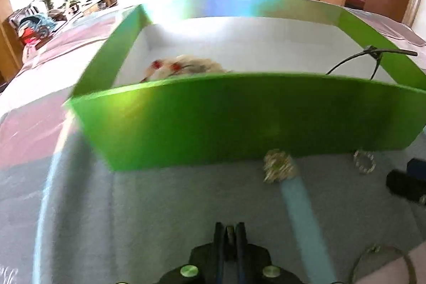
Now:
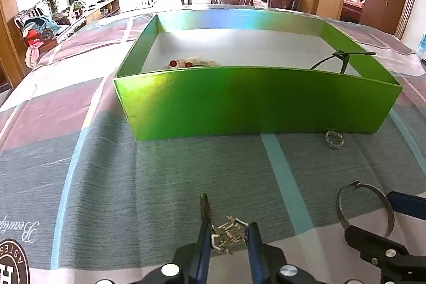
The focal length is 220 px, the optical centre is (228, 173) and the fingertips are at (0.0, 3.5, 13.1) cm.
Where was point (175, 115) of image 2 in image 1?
[157, 142]
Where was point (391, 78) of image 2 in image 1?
out of view
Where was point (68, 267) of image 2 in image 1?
out of view
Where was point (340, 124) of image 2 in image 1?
[369, 141]
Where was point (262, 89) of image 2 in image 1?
[271, 102]
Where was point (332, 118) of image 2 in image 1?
[361, 134]
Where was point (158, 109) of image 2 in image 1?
[135, 134]
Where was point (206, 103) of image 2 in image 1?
[197, 125]
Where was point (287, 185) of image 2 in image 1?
[307, 233]
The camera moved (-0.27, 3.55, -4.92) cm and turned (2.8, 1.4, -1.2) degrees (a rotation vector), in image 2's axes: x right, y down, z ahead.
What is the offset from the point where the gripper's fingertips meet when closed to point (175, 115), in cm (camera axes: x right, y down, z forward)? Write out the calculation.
Match in image 1: (157, 142)
Lens distortion: small
Corrected for the turn = (157, 142) rotated by (-2.8, -1.4, 1.2) degrees = (152, 151)
Shift in y = 151 - 115 = 36 px
Pixels from centre = 151 - 173 = -22 px
Depth = (focal length · move down - pixels from centre · move ahead) / shift = (220 · 3.55 - (-22) · (-4.92)) / 36 = (781 - 108.24) / 36 = 672.76 / 36 = 18.7 cm
Right of the camera ≈ -4.7 cm
Down from the camera ≈ -5.1 cm
Offset = (right, down, depth) - fingertips = (-4.7, -5.1, 18.7) - (0.0, 3.5, 13.1) = (-4.7, -8.6, 5.6) cm
Would closing now pinch that exact spot? no
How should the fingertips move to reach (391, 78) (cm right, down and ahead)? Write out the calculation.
Match in image 1: out of view, so can't triangulate
Estimated depth ≈ 17.6 cm
Right of the camera ≈ 18.0 cm
Down from the camera ≈ -10.5 cm
Offset = (right, down, depth) - fingertips = (18.0, -10.5, 17.6) - (0.0, 3.5, 13.1) = (18.0, -14.0, 4.5) cm
Would closing now pinch that exact spot? no
